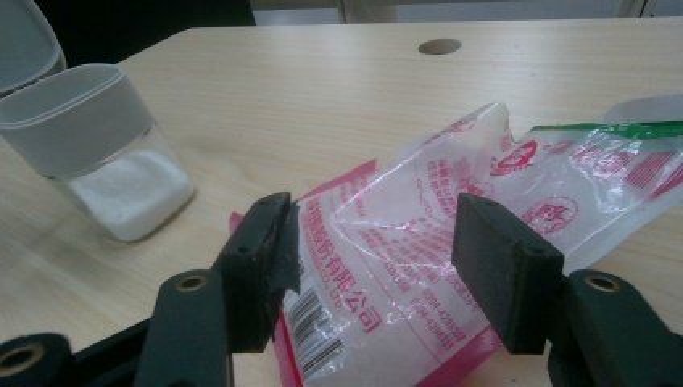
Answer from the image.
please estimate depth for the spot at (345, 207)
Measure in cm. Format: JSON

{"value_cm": 15.9}

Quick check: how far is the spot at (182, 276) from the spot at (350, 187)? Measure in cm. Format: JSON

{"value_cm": 11.1}

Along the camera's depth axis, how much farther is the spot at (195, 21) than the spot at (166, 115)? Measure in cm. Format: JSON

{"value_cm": 76.7}

